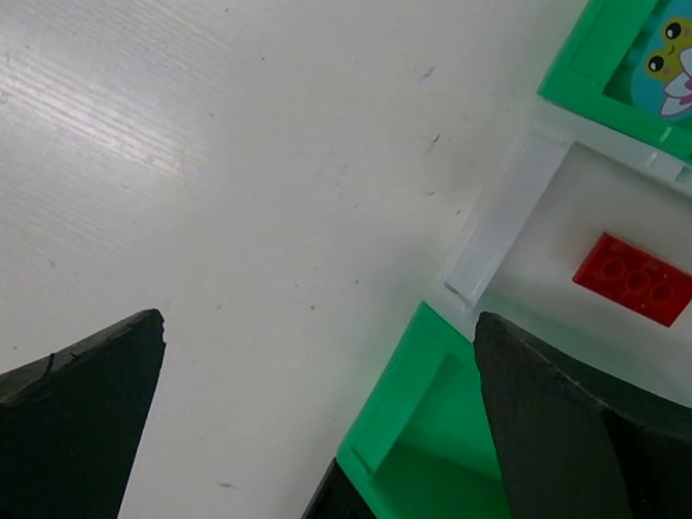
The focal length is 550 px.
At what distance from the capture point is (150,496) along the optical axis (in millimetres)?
395

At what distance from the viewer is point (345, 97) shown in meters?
0.293

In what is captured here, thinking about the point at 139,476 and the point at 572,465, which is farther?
the point at 139,476

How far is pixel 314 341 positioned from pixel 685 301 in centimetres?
21.5

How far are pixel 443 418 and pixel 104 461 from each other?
0.280 metres

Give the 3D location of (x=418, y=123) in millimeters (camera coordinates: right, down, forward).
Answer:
(40, -74, 297)

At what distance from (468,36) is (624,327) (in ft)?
0.648

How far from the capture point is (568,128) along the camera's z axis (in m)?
0.251

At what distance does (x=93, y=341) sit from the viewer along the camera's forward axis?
0.384ft

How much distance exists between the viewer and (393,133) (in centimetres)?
29.9

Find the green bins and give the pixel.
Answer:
[402, 397]

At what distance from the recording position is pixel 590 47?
0.248 metres

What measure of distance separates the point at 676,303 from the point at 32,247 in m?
0.378

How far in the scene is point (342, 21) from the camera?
27.9 centimetres

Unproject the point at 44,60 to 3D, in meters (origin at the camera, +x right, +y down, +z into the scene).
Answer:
(-0.163, -0.108, 0.288)

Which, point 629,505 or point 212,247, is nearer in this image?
point 629,505

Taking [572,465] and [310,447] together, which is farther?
[310,447]

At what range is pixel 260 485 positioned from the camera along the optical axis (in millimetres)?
389
